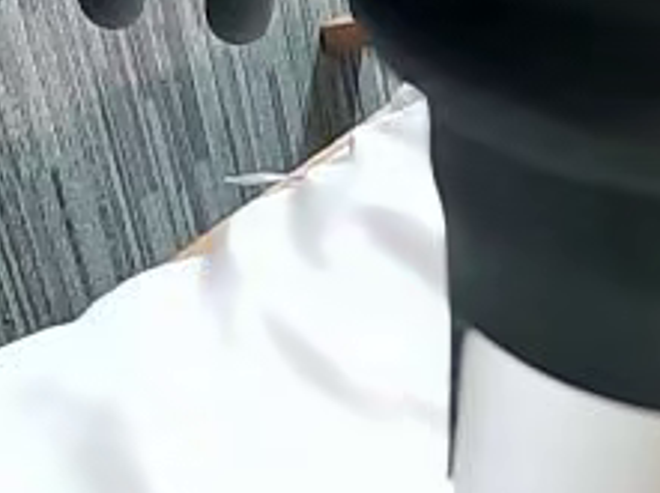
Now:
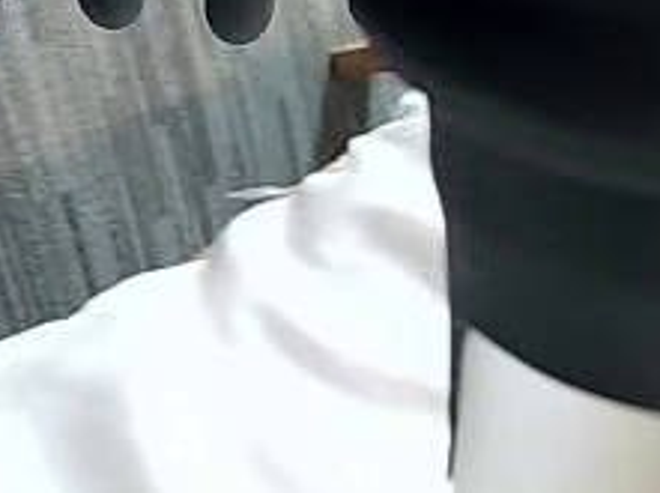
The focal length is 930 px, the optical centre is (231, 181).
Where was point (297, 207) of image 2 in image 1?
[297, 203]
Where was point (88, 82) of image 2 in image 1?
[77, 53]
